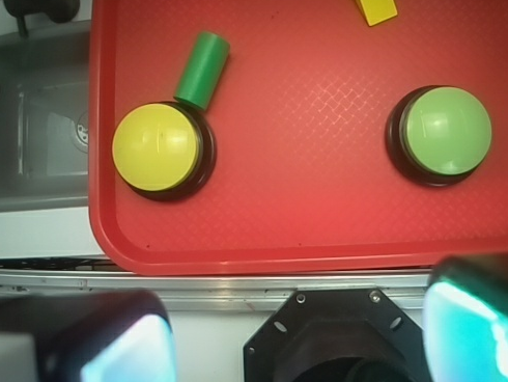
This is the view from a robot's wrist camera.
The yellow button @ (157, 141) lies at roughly 280 millimetres from the camera.
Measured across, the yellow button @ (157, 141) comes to 73 millimetres.
